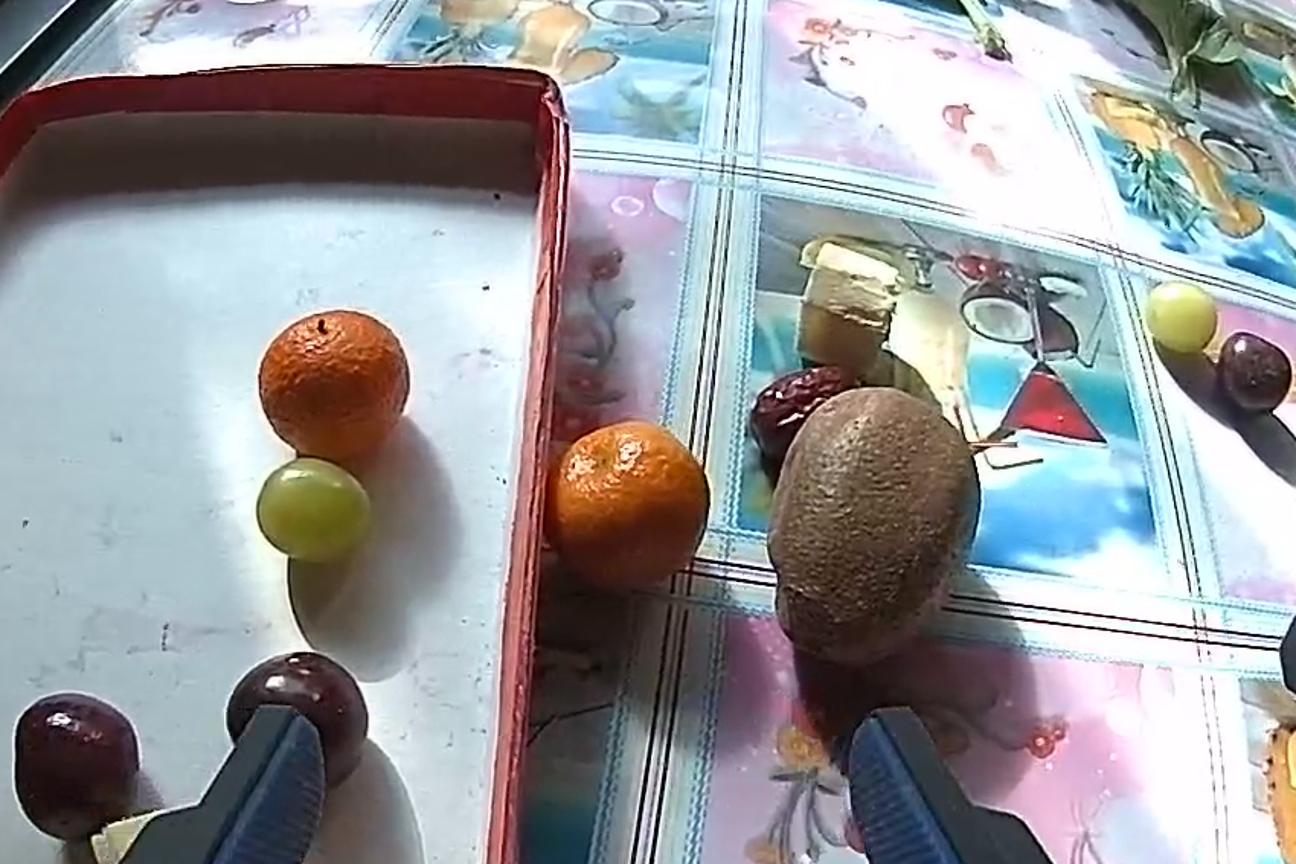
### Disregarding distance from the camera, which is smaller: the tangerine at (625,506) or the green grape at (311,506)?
the green grape

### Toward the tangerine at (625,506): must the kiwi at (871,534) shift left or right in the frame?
left

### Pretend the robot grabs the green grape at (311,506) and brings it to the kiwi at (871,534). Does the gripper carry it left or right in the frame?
right

